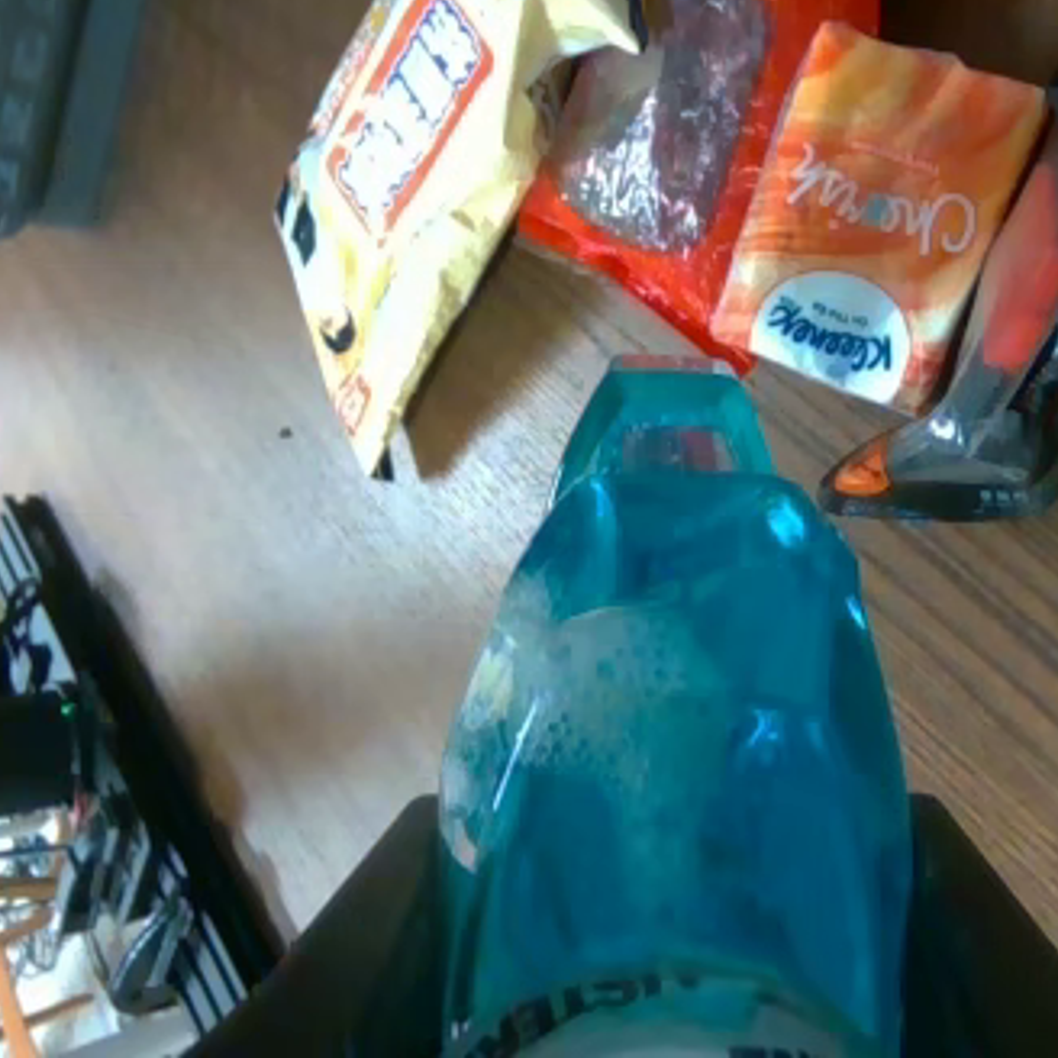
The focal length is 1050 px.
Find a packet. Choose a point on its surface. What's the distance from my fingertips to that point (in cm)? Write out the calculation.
Where the fingertips would meet: pixel (662, 858), depth ≈ 9.5 cm
Packet: pixel (908, 133), depth ≈ 22.4 cm
Forward = object depth − fingertip depth = 22.4 − 9.5 = 12.9 cm
Right of the fingertips ≈ 5.2 cm
Down from the fingertips ≈ -10.8 cm
Total distance = √(forward² + right² + down²) = √(12.9² + 5.2² + (-10.8)²) = 17.6 cm
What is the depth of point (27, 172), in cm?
58.2
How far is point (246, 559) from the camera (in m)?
0.490
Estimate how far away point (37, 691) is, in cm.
54.6
